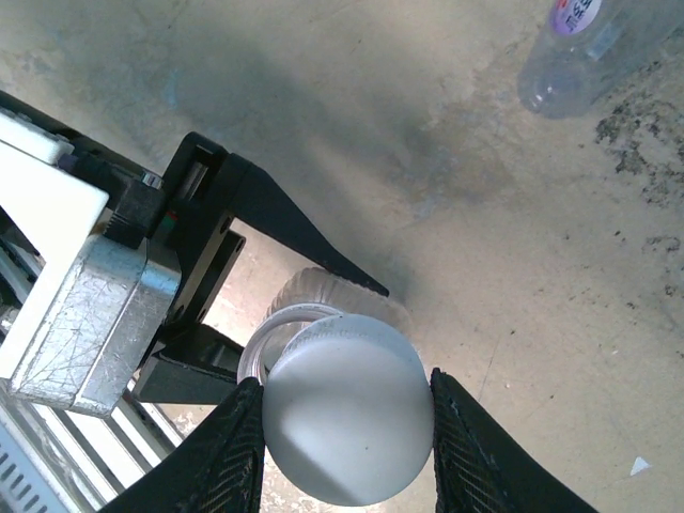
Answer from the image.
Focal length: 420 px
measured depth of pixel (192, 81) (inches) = 13
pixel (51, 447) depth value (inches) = 13
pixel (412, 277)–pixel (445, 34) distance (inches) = 7
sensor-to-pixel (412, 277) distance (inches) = 12
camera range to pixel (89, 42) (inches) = 14
